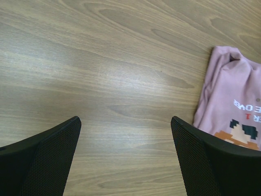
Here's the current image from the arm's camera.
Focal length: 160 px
Relative to my fingers, the mauve t-shirt at pixel (236, 102) is on my right.
Only counting the approach direction, the mauve t-shirt at pixel (236, 102) is forward of the fingertip plane by fifteen centimetres.
